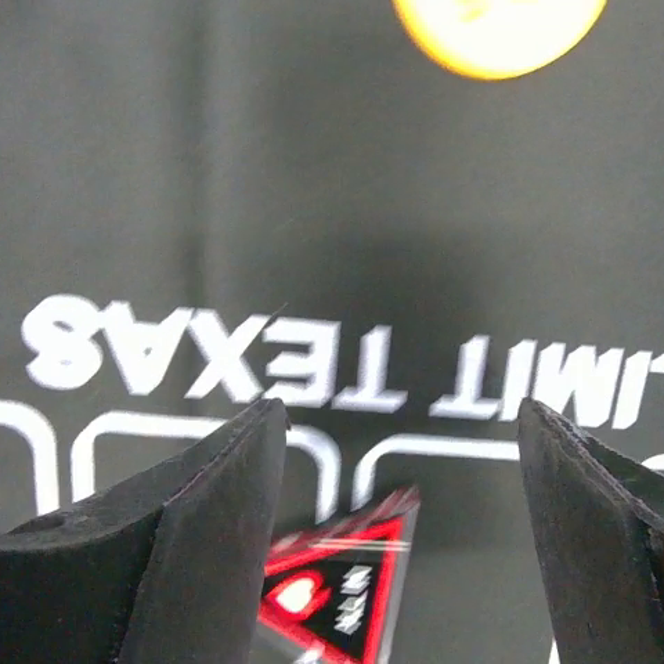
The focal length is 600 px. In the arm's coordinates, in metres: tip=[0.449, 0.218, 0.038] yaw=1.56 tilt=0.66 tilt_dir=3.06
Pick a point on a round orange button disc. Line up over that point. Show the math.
Round orange button disc: pixel (497, 29)
Where the gripper would land: (394, 421)
Gap right in the picture ≈ 0.025 m
Gap up in the picture ≈ 0.099 m
Picture right, in the arm's axes = (cos(yaw), sin(yaw)) = (cos(1.56), sin(1.56)) = (0.011, 1.000)
Picture up, in the arm's axes = (-sin(yaw), cos(yaw)) = (-1.000, 0.011)
Move = gap right × picture right + gap up × picture up = 0.025 × (0.011, 1.000) + 0.099 × (-1.000, 0.011) = (-0.099, 0.026) m
Goal = tip + move = (0.449, 0.218) + (-0.099, 0.026) = (0.350, 0.244) m
Length of the move = √((-0.099)² + 0.026²) = 0.102 m
Already lined up (within 0.02 m)? 0.102 ≥ 0.02, so no
